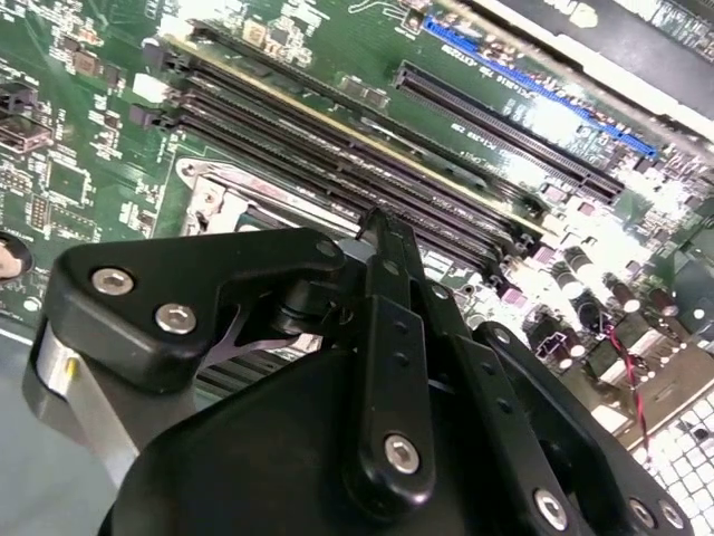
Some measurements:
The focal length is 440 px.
- Is the spot at pixel (364, 61) nearer the camera than the spot at pixel (339, 316) is? Reply YES or NO.
- NO
- Give me the difference in range between the spot at pixel (77, 49) and the spot at pixel (457, 479), the first being farther. (in inches) Tell me briefly.
- 3.3 in farther.
- For my depth test, please say which of the spot at pixel (500, 80) and the spot at pixel (559, 443) is the farther object. Tell me briefly.
- Farther: the spot at pixel (500, 80)
- Report the depth value at the spot at pixel (402, 363). (in inches) Answer in a sentence.
- It's roughly 3.4 in from the lens.
